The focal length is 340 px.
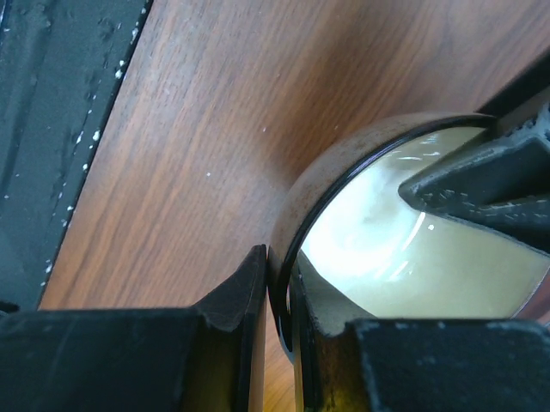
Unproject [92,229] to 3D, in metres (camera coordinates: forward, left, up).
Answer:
(0.241, 0.136, -0.013)

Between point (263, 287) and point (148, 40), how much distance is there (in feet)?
0.544

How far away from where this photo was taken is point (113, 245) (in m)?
0.249

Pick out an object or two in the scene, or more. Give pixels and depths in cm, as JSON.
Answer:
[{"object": "black base rail", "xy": [51, 129], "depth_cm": 20.6}]

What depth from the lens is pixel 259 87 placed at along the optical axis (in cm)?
21.0

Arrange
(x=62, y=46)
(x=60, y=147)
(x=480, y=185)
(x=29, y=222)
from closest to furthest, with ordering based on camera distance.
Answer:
(x=480, y=185) → (x=62, y=46) → (x=60, y=147) → (x=29, y=222)

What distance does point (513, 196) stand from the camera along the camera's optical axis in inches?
4.71

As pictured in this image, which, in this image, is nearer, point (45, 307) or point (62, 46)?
point (62, 46)

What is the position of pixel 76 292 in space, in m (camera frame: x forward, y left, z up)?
(0.264, 0.162, -0.064)

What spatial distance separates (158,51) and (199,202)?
0.325 feet

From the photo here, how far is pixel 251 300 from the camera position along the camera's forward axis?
3.37 inches

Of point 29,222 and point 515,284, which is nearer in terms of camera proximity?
point 515,284

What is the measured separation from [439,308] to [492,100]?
0.104m

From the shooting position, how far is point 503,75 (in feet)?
0.729

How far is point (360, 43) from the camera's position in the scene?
205 millimetres

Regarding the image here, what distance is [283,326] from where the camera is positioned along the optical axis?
0.391ft

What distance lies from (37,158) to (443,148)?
23.5cm

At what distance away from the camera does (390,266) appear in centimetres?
18.2
